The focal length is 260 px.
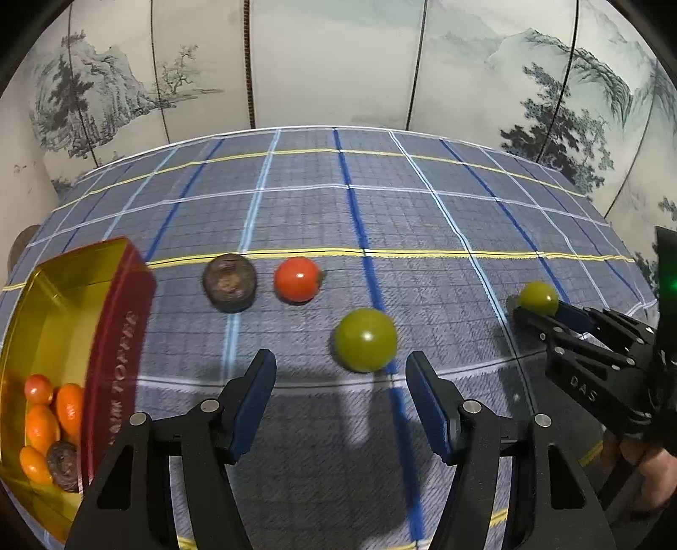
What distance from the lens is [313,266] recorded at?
0.17 m

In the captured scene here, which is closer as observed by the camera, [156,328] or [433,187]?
[156,328]

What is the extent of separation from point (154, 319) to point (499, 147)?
39.09 inches

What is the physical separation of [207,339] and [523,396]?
0.750ft

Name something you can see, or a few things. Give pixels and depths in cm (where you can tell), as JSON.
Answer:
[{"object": "rectangular metal tin", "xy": [116, 339]}, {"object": "woven grey-blue checked tablecloth", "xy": [423, 203], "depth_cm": 27.2}]

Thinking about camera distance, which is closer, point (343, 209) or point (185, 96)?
point (343, 209)

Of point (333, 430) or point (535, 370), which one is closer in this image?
point (333, 430)

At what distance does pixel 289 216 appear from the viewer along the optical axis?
0.796 ft

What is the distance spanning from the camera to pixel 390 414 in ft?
0.45

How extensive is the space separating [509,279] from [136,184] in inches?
20.53

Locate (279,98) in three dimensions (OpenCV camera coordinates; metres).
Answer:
(-0.180, -0.564, 0.618)

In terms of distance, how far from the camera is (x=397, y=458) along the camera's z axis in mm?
120

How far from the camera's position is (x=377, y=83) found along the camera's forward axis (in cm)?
59.6

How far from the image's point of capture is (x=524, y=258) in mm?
229

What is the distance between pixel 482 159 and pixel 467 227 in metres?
0.27

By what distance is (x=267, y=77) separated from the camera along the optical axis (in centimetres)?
55.7

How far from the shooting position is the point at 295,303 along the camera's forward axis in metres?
0.18

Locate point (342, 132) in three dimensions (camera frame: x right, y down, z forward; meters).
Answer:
(0.007, -0.275, 0.408)
